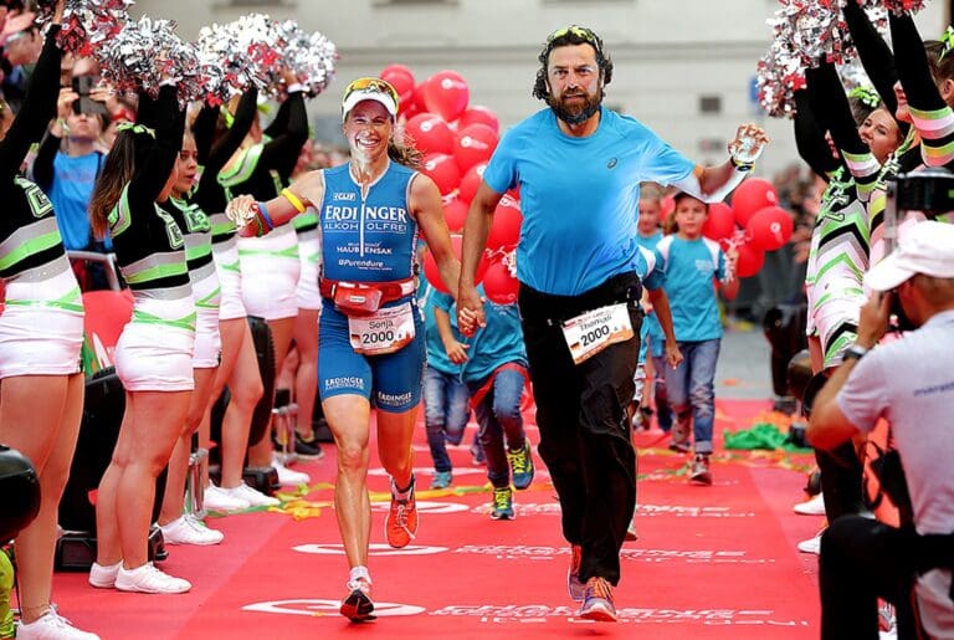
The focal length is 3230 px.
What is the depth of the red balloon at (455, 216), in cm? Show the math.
Edge pixels: (455, 196), (455, 232)
Physical size ≈ 21.3 cm
Size in pixels = 232 - 196 = 36 px
Distance = focal length · physical size / size in pixels = 3230 · 21.3 / 36 = 1911.1 cm
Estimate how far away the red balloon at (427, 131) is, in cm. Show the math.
Edge pixels: (406, 133), (455, 133)
Physical size ≈ 30.6 cm
Size in pixels = 455 - 406 = 49 px
Distance = focal length · physical size / size in pixels = 3230 · 30.6 / 49 = 2017.1 cm
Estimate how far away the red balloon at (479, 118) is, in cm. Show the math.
Edge pixels: (459, 121), (499, 126)
Physical size ≈ 27.2 cm
Size in pixels = √((499 - 459)² + (126 - 121)²) = 40 px
Distance = focal length · physical size / size in pixels = 3230 · 27.2 / 40 = 2196.4 cm
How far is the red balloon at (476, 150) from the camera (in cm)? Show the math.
Edge pixels: (468, 125), (468, 170)
Physical size ≈ 27.7 cm
Size in pixels = 170 - 125 = 45 px
Distance = focal length · physical size / size in pixels = 3230 · 27.7 / 45 = 1988.2 cm
